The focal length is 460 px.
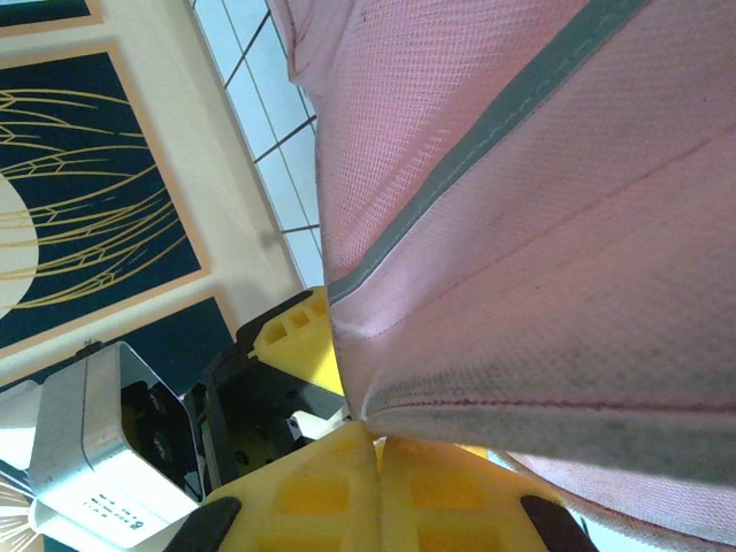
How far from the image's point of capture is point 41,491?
110 millimetres

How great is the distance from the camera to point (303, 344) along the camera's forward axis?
0.189 metres

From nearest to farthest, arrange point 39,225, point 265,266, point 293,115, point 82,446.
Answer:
point 82,446 → point 293,115 → point 39,225 → point 265,266

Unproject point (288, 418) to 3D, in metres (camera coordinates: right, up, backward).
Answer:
(-0.037, -0.063, -0.209)

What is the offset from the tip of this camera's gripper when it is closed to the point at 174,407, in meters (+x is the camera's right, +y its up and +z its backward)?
(-0.073, -0.012, -0.073)

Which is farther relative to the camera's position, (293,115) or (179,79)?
(179,79)

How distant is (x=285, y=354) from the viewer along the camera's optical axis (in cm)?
18.8

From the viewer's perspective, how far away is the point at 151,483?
12.9 cm

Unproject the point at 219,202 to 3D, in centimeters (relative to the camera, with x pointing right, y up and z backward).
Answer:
(-21.6, 11.3, -65.8)

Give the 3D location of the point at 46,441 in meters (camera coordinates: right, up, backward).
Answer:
(-0.083, -0.041, -0.116)

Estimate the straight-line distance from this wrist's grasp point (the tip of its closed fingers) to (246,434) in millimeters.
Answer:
106

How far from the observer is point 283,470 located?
0.233 feet

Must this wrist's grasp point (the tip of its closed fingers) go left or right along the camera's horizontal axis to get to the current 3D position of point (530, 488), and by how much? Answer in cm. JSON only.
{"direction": "right", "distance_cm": 2.1}

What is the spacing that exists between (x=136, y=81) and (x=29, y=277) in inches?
11.39

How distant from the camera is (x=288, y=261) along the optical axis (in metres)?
0.666

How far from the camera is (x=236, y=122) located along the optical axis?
0.616m

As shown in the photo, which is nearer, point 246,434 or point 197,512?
point 197,512

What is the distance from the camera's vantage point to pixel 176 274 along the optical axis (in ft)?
2.095

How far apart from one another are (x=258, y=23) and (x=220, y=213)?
0.291 m

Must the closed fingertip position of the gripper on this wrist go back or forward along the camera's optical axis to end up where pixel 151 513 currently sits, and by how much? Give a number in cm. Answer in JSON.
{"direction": "forward", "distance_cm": 4.3}

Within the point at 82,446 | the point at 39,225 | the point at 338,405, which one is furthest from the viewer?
the point at 39,225

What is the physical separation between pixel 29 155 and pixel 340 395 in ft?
1.856

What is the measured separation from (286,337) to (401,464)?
122 millimetres

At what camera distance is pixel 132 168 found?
606 millimetres

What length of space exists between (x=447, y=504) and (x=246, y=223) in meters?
0.654

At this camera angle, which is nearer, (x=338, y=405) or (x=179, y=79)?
(x=338, y=405)

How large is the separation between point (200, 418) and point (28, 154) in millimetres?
546
